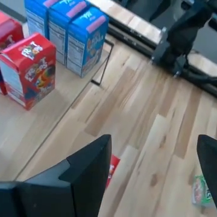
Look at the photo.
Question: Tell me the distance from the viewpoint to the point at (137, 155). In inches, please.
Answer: 21.4

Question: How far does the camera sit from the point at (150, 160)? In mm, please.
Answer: 547

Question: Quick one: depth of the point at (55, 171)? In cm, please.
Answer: 6.8

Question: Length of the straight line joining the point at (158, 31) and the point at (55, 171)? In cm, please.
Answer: 84.6

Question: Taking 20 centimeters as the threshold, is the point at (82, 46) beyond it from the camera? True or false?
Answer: true

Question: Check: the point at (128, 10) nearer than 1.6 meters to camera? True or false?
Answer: true

